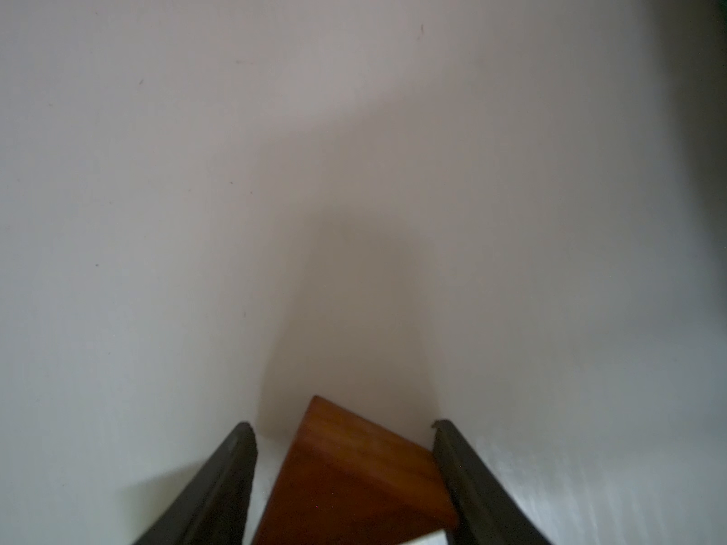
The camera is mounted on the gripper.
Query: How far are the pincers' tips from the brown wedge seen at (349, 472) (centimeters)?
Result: 1.9
